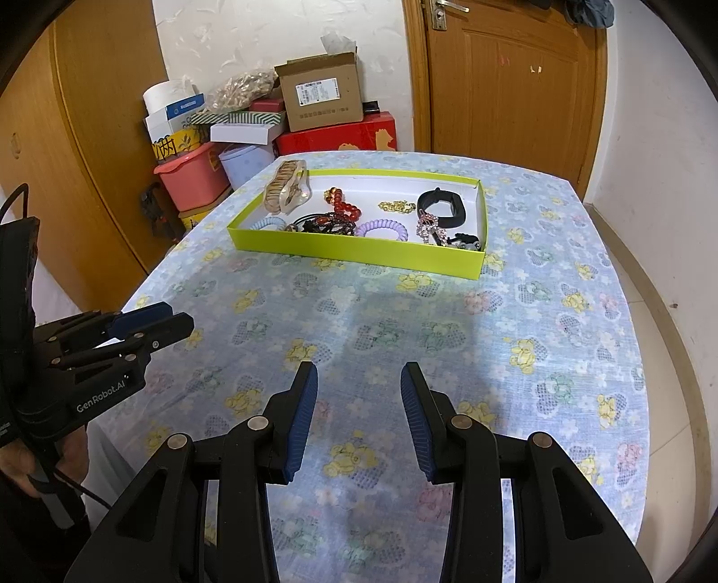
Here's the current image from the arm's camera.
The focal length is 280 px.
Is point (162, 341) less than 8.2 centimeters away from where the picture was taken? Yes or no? no
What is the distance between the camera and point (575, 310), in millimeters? That's 195 millimeters.
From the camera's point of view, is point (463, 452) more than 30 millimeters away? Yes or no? yes
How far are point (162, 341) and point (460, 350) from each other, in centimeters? I get 20.9 centimeters.
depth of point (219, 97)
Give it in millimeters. It's about 592 millimeters away.
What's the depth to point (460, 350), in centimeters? It's about 19.2 centimeters away.
